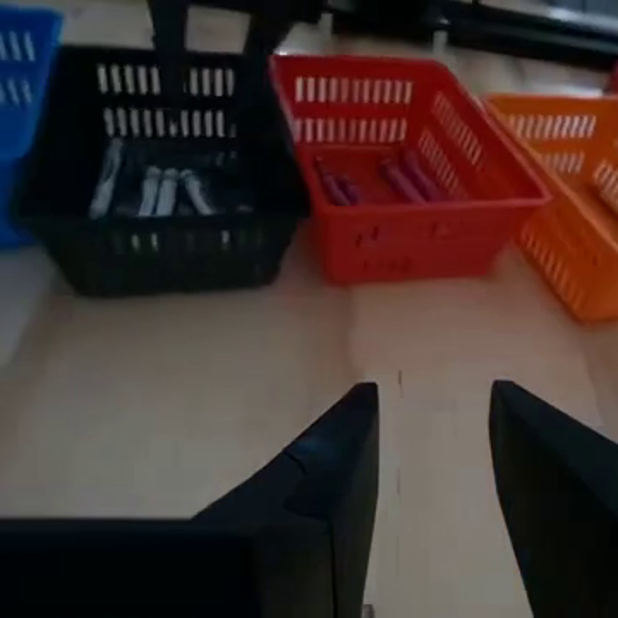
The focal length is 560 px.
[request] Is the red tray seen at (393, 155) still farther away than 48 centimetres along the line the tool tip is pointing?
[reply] no
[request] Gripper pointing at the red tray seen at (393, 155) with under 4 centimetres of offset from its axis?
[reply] yes
